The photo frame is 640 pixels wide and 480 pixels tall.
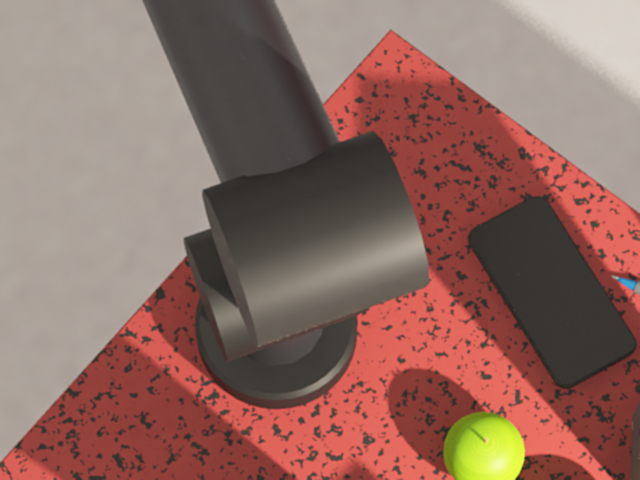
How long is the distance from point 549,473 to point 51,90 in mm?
1278

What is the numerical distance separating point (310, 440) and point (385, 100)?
0.302m

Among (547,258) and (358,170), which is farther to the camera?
(547,258)

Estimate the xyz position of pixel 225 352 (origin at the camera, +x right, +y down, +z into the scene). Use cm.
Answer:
(-7.0, 8.3, 162.9)

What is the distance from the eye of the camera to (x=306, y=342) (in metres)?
1.719

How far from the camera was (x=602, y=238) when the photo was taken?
1816 millimetres

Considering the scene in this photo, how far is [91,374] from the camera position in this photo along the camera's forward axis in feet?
5.838

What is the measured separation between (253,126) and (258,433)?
0.511 metres

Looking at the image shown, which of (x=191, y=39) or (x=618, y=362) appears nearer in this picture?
(x=191, y=39)

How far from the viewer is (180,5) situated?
1.344 meters

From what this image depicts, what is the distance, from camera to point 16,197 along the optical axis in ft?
9.180

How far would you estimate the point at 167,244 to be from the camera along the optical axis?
9.102 ft

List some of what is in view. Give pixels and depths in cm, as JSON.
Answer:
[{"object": "phone", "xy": [552, 292], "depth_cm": 179.2}]

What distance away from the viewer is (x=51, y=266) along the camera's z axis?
9.073 feet

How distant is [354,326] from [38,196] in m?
1.117

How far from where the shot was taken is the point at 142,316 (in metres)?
1.796

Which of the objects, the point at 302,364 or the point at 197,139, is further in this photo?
the point at 197,139

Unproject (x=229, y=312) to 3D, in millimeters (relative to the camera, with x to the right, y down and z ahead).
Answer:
(-66, 53, 1608)
